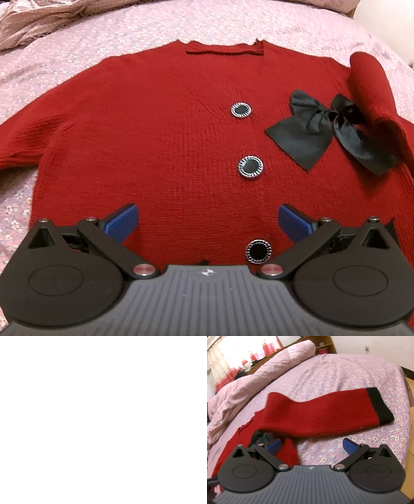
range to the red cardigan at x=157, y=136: 200 mm
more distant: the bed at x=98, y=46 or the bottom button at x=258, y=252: the bed
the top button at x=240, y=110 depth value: 222 mm
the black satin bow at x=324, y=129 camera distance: 213 mm
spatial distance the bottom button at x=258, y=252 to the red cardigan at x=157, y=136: 137 mm
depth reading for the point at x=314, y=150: 199 mm
